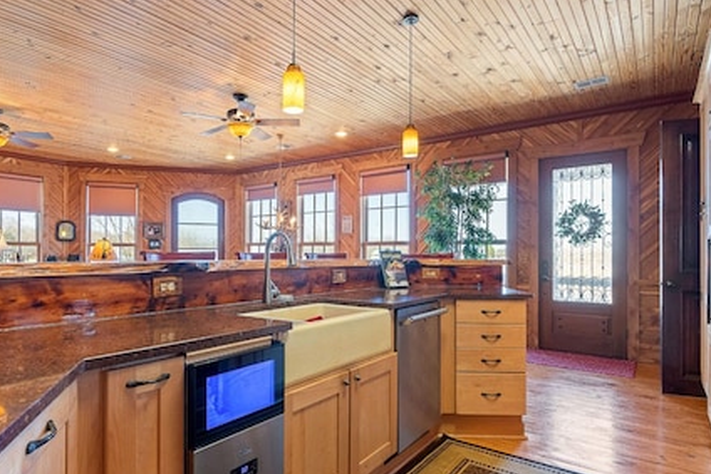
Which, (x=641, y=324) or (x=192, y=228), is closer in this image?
(x=641, y=324)

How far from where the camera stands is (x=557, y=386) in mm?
4170

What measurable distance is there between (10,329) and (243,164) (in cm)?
728

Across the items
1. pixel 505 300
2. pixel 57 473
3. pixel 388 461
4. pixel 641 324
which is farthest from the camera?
pixel 641 324

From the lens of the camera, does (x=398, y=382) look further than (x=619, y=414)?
No

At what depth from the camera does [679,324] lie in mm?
3872

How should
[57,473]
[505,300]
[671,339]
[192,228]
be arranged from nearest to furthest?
[57,473], [505,300], [671,339], [192,228]

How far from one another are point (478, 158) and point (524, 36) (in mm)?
2633

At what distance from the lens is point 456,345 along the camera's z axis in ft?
9.70

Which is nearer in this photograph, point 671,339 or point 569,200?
point 671,339

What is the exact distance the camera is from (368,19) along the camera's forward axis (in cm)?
326

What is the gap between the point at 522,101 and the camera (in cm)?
518

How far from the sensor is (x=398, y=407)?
241 centimetres

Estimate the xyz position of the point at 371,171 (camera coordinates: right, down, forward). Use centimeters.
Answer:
(21, -100, 728)

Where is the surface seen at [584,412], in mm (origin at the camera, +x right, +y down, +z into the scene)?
(1616, 1262, 3468)

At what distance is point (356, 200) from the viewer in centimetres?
747

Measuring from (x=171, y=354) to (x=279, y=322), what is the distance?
1.54ft

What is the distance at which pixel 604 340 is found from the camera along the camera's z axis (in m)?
5.35

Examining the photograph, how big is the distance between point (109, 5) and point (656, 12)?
360 cm

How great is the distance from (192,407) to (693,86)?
17.7 feet

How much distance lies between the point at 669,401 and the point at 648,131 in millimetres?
2854

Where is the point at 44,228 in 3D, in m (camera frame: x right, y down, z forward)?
(-5.15, -0.14, 7.34)

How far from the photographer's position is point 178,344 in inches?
52.7
